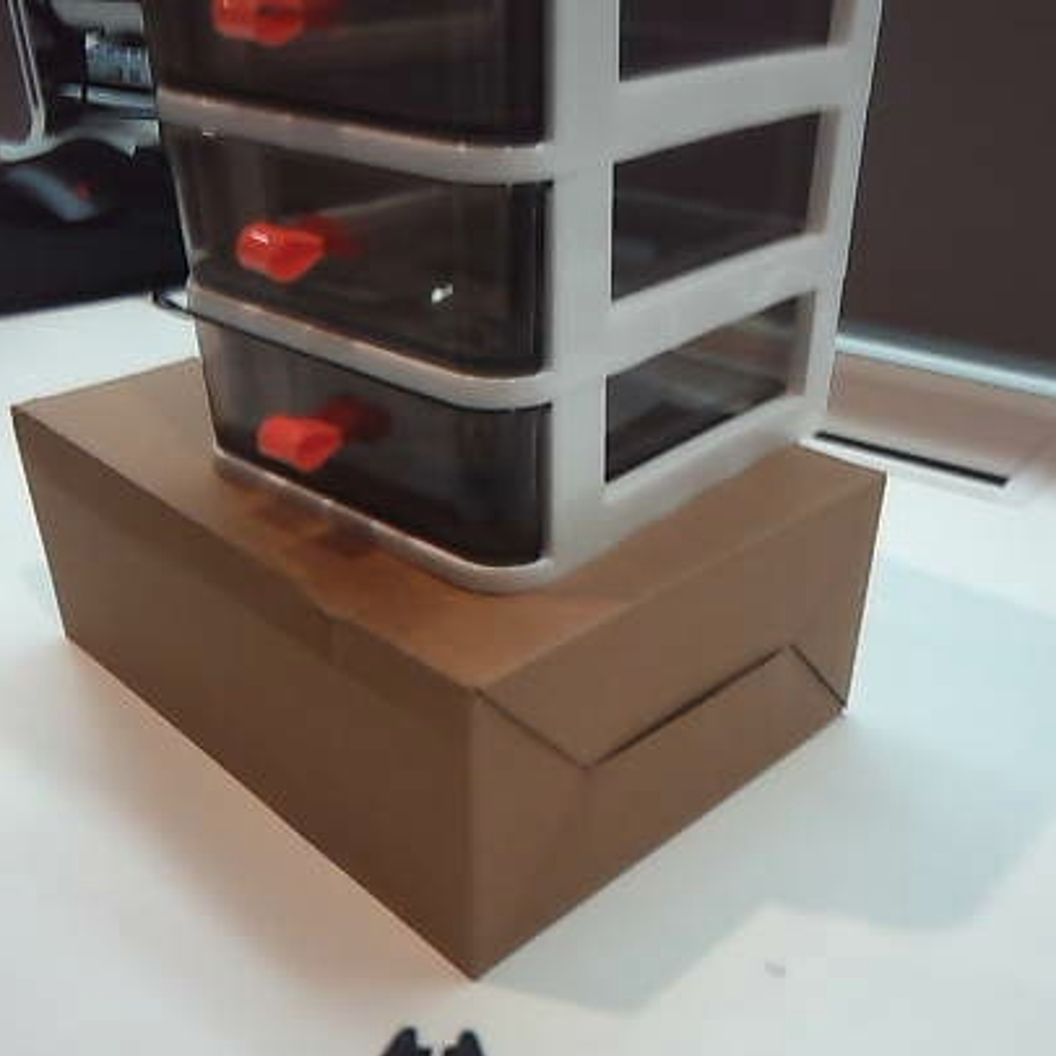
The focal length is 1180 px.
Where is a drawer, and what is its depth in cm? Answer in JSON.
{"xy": [422, 266], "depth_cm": 27.8}
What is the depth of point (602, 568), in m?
0.317
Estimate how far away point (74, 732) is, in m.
0.400
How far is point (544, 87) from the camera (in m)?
0.244
